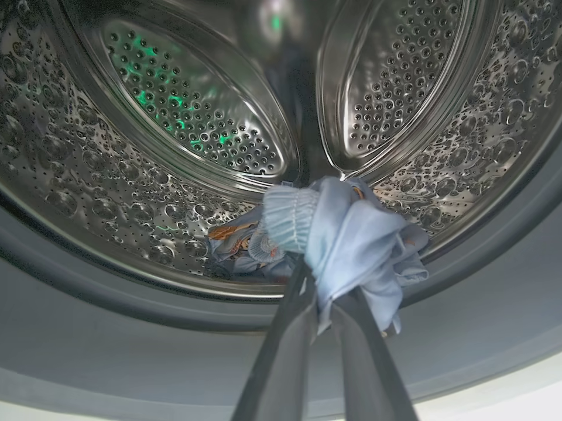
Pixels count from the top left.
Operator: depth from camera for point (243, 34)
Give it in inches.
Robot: 14.2 in
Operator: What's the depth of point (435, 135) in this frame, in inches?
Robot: 14.7 in
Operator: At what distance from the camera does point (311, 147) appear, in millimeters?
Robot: 441 mm
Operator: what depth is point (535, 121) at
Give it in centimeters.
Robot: 23.6 cm
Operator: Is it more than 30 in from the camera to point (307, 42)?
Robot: no
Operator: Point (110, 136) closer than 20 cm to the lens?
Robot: no
